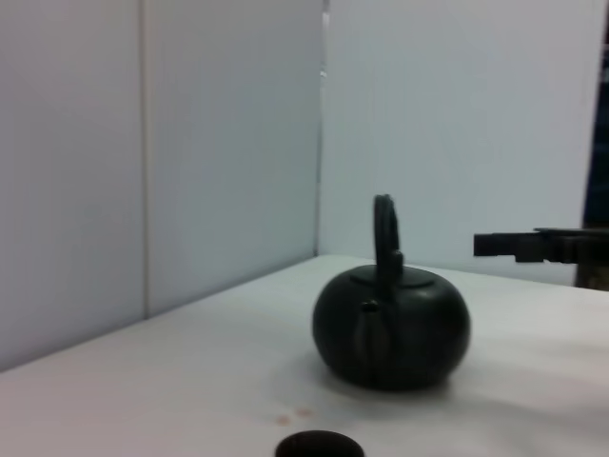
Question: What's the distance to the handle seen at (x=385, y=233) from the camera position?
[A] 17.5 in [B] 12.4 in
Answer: A

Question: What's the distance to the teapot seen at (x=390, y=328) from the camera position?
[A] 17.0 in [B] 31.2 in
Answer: A

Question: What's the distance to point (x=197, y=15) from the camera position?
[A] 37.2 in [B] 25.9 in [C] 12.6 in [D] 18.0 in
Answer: B

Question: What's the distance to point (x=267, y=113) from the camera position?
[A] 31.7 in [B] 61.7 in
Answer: A

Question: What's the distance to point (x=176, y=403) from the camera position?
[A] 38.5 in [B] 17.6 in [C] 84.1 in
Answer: B

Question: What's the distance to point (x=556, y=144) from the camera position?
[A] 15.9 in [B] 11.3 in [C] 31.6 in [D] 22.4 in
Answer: C

